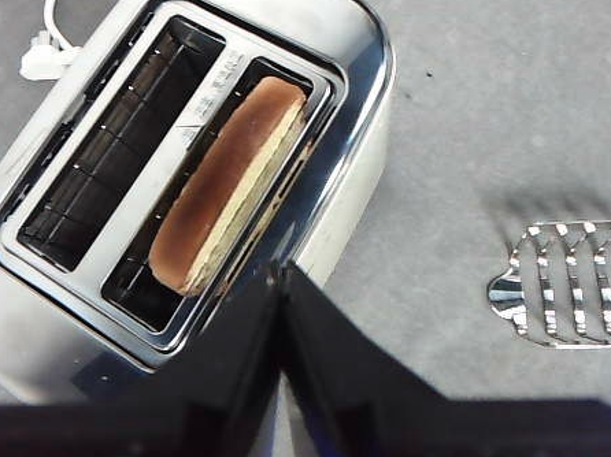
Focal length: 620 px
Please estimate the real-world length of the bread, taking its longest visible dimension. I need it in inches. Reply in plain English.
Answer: Roughly 4 inches at its longest.
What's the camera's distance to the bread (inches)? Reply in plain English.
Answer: Close to 10 inches.
